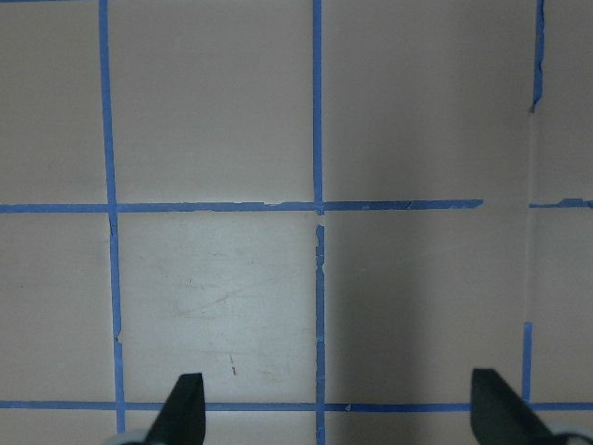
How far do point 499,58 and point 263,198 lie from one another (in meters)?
0.306

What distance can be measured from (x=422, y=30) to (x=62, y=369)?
0.576 metres

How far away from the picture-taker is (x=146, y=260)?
0.512 m

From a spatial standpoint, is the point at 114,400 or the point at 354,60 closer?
the point at 354,60

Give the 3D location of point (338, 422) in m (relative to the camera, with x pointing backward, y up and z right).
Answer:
(-0.520, -0.240, 0.051)

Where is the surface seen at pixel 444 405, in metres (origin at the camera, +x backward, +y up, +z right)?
(-0.514, -0.217, 0.176)

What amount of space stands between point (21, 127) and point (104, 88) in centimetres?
10.9

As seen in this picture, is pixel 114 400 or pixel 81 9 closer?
pixel 81 9

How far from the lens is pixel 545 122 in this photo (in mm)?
483

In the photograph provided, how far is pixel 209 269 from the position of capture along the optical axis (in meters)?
0.510

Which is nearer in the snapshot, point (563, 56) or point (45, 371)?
point (563, 56)

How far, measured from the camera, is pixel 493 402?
5.00 inches

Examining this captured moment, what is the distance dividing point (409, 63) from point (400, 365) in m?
0.347

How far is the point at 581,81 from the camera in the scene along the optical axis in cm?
47.8

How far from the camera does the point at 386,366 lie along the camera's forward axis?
1.682 ft

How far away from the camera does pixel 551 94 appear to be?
1.575ft

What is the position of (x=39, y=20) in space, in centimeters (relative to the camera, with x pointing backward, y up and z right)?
(-49.3, 22.9, -29.1)

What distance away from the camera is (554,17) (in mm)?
473

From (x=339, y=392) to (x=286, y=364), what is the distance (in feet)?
0.237

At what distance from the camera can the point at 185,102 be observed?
495mm

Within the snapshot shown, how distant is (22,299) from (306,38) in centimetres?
45.2
